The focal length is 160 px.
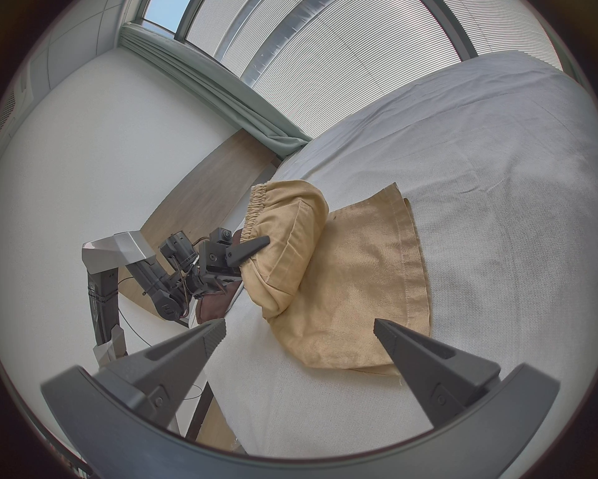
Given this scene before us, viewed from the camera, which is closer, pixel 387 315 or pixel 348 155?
pixel 387 315

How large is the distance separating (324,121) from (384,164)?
40.23 inches

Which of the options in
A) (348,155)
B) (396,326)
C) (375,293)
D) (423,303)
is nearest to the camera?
(396,326)

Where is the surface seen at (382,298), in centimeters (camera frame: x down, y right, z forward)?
(6.9, 9.8, 17.2)

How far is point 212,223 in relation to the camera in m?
0.949

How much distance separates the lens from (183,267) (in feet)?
0.810

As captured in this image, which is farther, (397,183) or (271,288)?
(397,183)

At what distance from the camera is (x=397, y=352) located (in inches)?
2.51

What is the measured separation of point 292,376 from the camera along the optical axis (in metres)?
0.187

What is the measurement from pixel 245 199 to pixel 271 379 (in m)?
1.108

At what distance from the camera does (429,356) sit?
1.72 inches

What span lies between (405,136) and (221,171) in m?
1.115

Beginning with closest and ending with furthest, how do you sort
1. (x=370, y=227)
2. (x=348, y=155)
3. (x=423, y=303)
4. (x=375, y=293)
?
(x=423, y=303)
(x=375, y=293)
(x=370, y=227)
(x=348, y=155)

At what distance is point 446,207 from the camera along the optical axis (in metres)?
0.164

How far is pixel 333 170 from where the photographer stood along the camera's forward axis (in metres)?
0.490

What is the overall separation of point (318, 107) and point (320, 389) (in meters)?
1.394

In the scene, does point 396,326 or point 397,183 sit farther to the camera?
point 397,183

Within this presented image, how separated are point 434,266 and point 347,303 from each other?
4.57 inches

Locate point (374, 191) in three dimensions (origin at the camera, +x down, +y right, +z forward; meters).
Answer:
(-0.095, 0.149, 0.293)

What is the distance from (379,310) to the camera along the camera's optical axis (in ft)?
0.548

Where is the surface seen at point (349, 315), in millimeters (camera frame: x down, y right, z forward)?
(97, 64, 189)

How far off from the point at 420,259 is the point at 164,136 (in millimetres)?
1482

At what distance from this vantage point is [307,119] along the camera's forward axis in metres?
1.058
